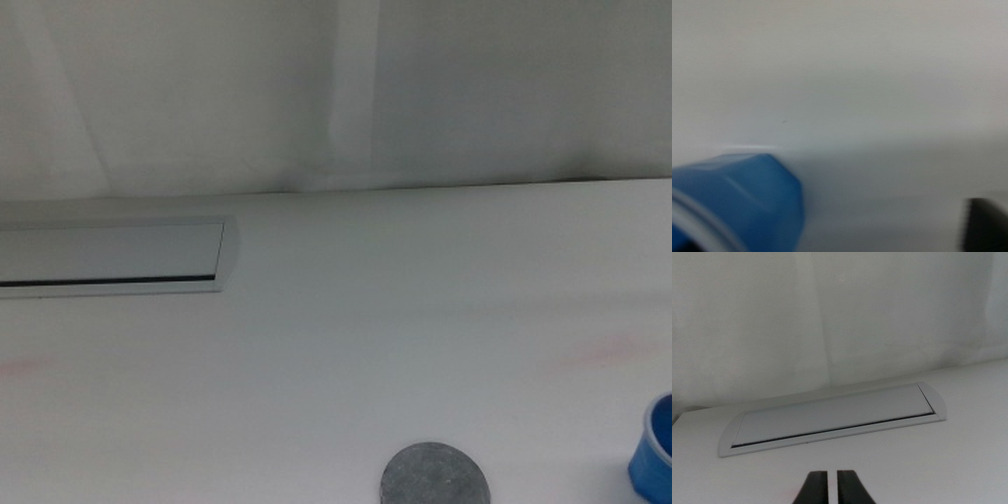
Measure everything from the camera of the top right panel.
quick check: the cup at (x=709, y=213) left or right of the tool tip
left
